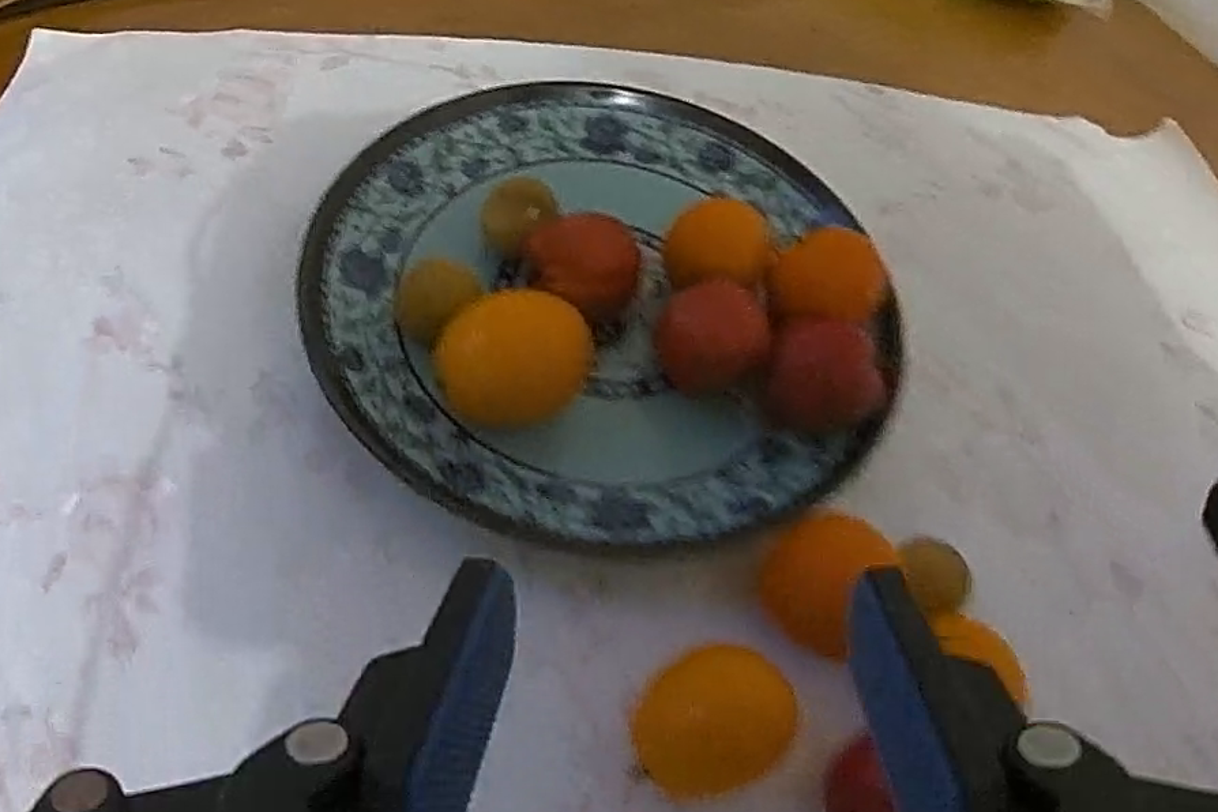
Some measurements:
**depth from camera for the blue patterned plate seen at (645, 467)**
~216 mm.

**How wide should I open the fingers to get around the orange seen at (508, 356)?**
~38 mm.

